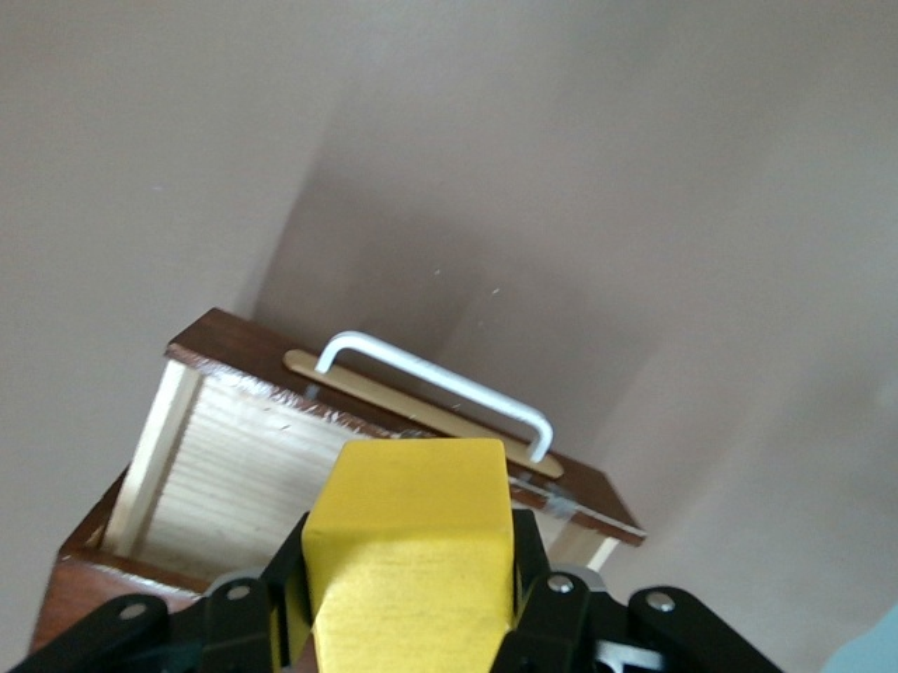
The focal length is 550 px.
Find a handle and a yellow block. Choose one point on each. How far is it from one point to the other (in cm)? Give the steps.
Handle: pixel (359, 342), depth ≈ 33.9 cm
Yellow block: pixel (407, 536), depth ≈ 12.5 cm
Gap across the image ≈ 6.4 cm
Depth gap = 33.9 − 12.5 = 21.4 cm
Straight-line distance = √(gap across the image² + depth gap²) = √(6.4² + 21.4²) = 22.3 cm
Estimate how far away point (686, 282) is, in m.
0.495
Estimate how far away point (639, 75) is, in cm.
42.7
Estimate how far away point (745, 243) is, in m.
0.484
